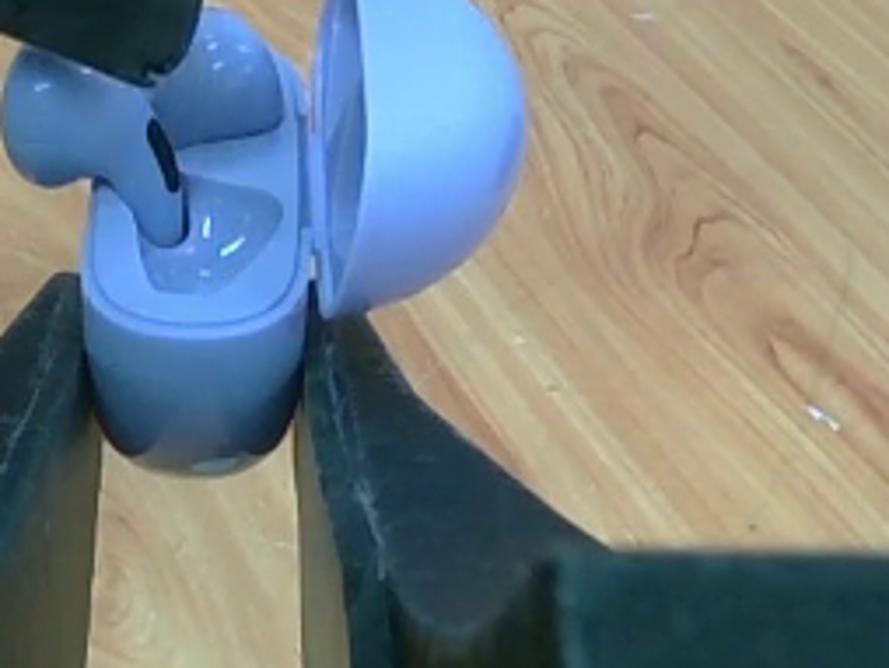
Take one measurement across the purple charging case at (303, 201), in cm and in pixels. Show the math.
True size ≈ 4.8 cm
Edge pixels: (99, 403), (488, 20)
Size in pixels = √((488 − 99)² + (403 − 20)²) = 546 px
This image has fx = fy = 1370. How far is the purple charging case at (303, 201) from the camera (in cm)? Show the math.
Depth = focal length × true size / size in pixels = 1370 × 4.8 / 546 = 12.0 cm
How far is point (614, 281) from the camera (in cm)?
39.0
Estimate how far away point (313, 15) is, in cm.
48.0
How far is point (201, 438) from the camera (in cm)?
11.8
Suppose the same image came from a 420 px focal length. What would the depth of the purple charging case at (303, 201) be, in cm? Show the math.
Depth = focal length × true size / size in pixels = 420 × 4.8 / 546 = 3.7 cm
